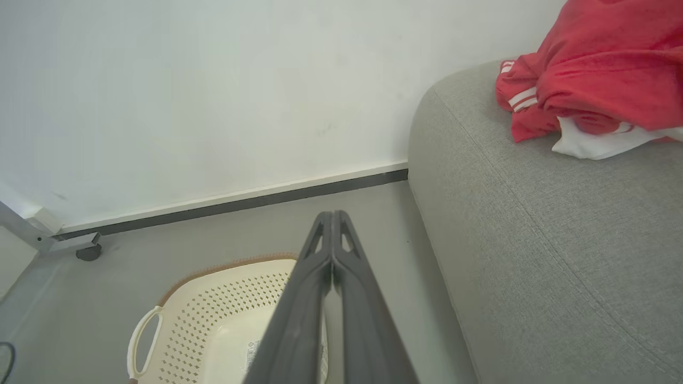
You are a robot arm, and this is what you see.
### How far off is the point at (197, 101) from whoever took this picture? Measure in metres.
approximately 0.589 m

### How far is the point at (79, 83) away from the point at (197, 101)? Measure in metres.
approximately 0.255 m

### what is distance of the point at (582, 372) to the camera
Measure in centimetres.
approximately 18.0 cm

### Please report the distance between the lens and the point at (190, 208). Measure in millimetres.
approximately 783 mm

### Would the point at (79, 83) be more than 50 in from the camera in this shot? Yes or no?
no

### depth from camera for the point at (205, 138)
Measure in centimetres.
approximately 64.9 cm

